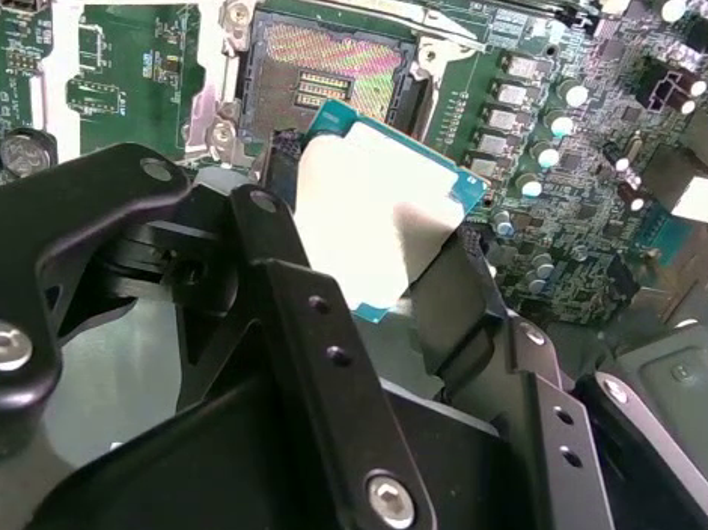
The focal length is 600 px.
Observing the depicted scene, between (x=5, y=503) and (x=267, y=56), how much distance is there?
187mm

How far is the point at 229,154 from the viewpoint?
0.785ft

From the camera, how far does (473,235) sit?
0.525 feet

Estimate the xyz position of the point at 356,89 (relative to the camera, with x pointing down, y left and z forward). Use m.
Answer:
(-0.067, -0.001, 0.226)

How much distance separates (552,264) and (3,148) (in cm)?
24.2

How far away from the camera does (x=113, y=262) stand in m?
0.103

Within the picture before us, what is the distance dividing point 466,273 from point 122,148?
83 mm

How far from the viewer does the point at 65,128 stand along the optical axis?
0.181 metres

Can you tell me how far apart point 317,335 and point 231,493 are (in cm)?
2.5

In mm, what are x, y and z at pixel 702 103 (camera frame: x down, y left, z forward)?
(-63, -135, 235)

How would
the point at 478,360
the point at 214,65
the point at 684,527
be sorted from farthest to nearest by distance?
1. the point at 214,65
2. the point at 478,360
3. the point at 684,527

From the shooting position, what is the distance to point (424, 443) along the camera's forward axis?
8.7 centimetres

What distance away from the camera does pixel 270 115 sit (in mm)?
230

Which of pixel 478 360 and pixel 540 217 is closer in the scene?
pixel 478 360

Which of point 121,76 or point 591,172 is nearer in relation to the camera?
point 121,76

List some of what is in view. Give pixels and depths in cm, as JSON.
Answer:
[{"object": "cpu", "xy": [380, 191], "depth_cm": 14.8}]

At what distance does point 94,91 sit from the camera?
225mm

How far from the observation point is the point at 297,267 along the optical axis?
0.097 metres
